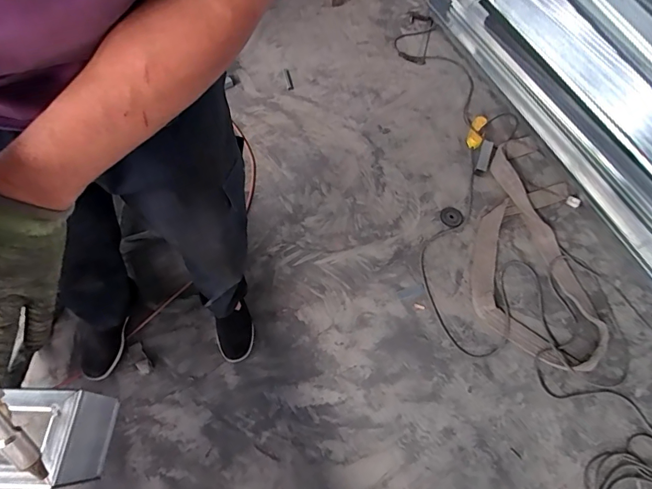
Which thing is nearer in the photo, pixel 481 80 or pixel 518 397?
pixel 518 397

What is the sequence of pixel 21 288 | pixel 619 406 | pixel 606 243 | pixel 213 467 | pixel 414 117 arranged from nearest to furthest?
pixel 21 288, pixel 213 467, pixel 619 406, pixel 606 243, pixel 414 117

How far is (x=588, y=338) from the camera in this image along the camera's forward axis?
4.129ft

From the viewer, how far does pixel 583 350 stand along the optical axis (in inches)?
48.91

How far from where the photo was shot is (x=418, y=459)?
1107 mm

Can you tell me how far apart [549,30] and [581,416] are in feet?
4.391

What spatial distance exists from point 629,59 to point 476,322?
101.3 centimetres

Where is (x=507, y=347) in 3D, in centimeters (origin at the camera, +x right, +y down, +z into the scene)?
(56.6, 32.0, 125.0)

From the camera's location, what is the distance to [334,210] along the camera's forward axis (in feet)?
4.798

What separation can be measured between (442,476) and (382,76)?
4.979 feet

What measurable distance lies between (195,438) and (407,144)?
1266 mm

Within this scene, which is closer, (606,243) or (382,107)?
(606,243)

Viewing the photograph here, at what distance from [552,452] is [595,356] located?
0.321 meters

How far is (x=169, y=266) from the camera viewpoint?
131.4cm

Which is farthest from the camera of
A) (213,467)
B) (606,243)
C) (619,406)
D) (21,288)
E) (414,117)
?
(414,117)

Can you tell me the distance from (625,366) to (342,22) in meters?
1.790

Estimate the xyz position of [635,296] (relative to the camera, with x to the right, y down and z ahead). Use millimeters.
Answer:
(1026, 173, 1327)

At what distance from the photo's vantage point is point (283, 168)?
1523 millimetres

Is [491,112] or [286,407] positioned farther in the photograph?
[491,112]

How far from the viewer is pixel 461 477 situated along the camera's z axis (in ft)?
3.574

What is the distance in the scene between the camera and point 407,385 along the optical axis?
3.914ft

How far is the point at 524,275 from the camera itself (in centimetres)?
137.4

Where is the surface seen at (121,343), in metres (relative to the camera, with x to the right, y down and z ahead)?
(-0.603, 0.291, 1.180)
